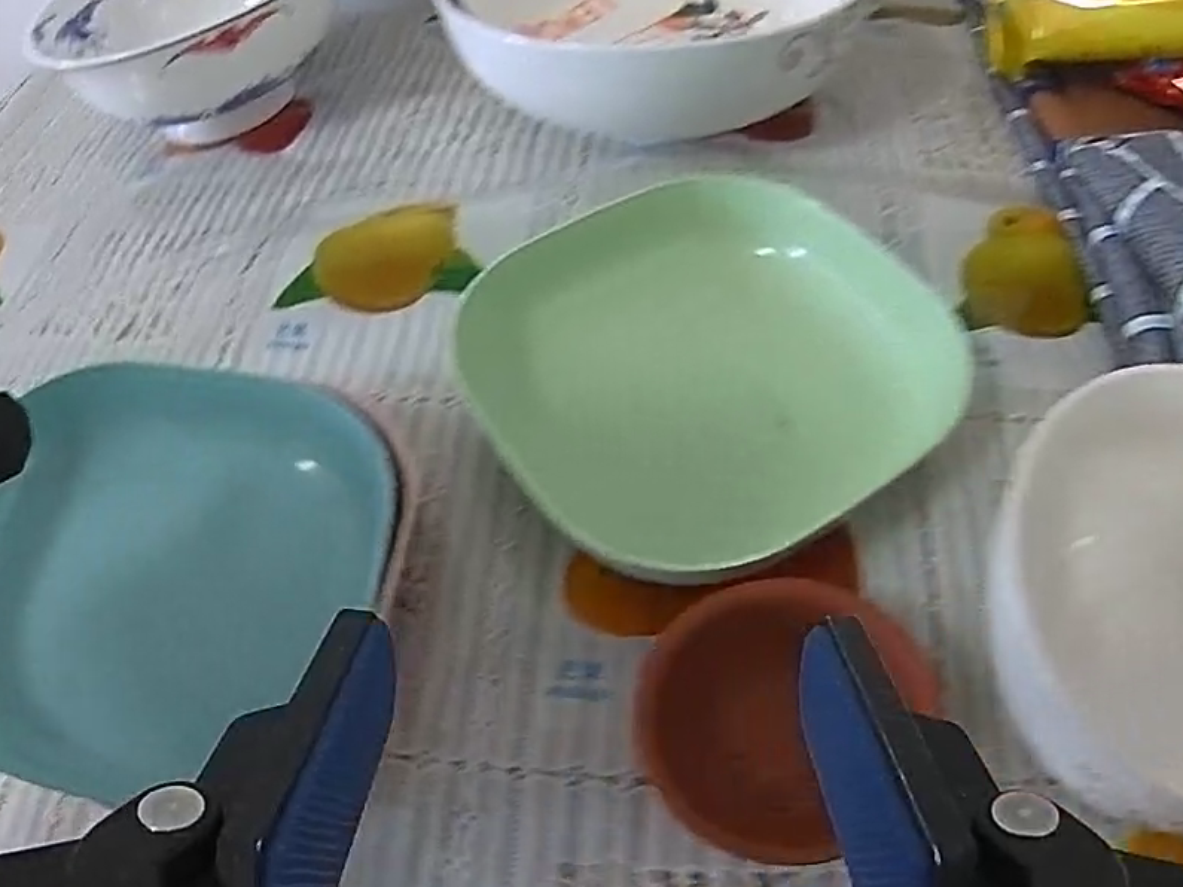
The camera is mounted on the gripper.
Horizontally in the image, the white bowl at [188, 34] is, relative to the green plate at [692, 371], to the left.
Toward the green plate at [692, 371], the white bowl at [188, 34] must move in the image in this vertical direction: down.
